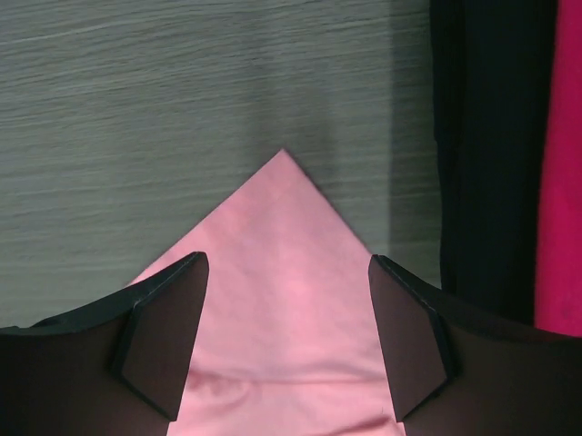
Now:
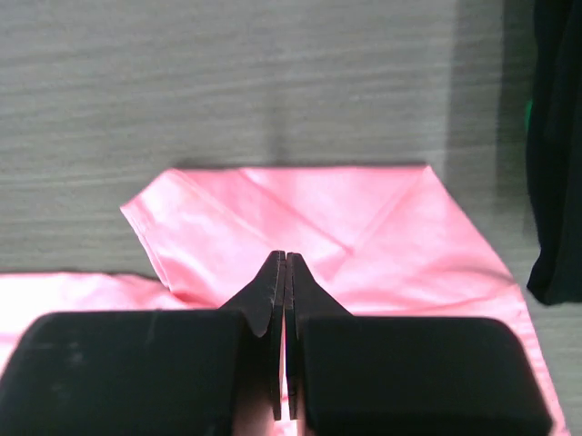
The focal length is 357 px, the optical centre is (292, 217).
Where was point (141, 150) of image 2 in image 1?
[135, 243]
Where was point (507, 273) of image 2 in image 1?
hidden
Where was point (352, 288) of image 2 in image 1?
[316, 359]
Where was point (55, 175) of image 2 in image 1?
[64, 262]
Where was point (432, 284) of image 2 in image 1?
hidden
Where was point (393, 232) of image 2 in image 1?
[349, 312]
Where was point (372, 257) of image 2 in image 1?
[332, 334]
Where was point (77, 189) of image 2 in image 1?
[82, 274]
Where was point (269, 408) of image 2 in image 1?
on the gripper
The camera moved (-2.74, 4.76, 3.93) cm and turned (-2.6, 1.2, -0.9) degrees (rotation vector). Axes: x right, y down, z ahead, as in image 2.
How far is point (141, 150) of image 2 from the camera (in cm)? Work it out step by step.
Match in image 1: (135, 243)
Lens distortion: small
Without the rotation = (135, 243) rotated by (2.6, -1.2, 0.9) degrees = (126, 224)
Parallax in y = 224 - 150 = 74 px
Pixels from centre = 224 - 217 = 7 px
Depth = (focal length × move down - pixels from centre × move ahead) / parallax = (357 × 4.76 - 7 × 3.93) / 74 = (1699.32 - 27.51) / 74 = 1671.81 / 74 = 22.6 cm
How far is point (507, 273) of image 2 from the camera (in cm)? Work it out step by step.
Match in image 1: hidden, so can't triangulate
Estimated depth ≈ 21.2 cm
